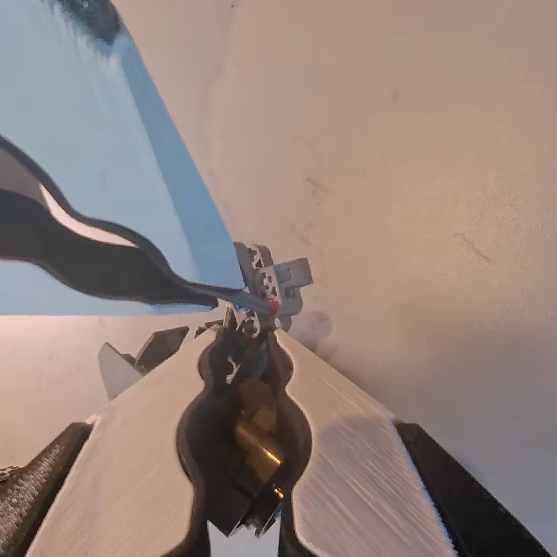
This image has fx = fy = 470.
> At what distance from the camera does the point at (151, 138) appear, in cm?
8.0 cm
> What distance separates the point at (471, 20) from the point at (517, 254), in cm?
8.5 cm
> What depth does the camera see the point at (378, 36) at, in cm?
20.6 cm
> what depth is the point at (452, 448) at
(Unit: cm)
17.2 cm
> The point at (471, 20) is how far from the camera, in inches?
7.7 in
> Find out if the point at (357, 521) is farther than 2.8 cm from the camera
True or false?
true
